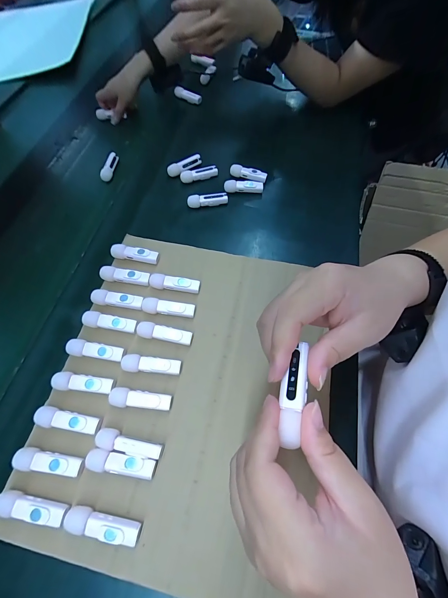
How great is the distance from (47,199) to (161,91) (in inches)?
14.75

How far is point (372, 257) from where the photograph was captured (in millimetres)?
620

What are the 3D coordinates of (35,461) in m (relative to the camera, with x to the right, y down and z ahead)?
(-0.178, 0.153, 0.263)

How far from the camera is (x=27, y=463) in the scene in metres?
0.26

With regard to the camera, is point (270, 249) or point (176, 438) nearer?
point (176, 438)

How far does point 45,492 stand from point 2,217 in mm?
709

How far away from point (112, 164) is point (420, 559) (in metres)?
0.64

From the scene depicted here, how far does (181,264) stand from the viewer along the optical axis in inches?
15.08

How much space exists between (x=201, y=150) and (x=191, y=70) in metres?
0.16

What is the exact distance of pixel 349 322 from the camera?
189 millimetres

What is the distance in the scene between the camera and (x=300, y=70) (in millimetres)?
517

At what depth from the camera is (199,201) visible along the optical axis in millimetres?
454

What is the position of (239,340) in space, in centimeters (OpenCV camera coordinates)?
(1.9, 5.0, 33.4)

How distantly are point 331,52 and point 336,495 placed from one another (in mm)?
1001

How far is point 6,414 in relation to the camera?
314 millimetres

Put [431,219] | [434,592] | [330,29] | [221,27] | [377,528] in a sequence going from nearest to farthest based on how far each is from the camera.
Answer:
[377,528], [434,592], [221,27], [431,219], [330,29]

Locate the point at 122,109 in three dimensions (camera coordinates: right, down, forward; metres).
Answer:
(-0.212, -0.394, 0.579)

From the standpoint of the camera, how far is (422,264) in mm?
249

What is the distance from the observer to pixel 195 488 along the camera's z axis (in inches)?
10.47

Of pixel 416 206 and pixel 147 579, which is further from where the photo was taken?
pixel 416 206

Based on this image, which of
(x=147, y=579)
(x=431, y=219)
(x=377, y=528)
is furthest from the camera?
(x=431, y=219)

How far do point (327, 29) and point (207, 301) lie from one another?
767mm
